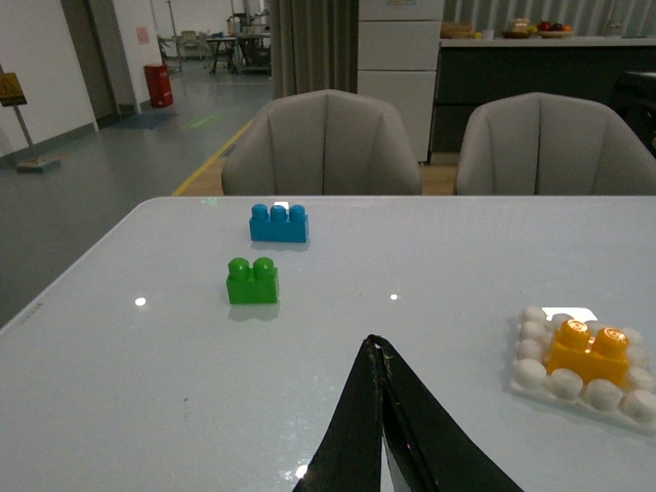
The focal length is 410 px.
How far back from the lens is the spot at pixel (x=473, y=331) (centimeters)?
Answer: 49.3
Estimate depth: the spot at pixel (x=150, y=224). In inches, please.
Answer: 30.7
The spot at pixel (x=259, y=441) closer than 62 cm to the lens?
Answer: Yes
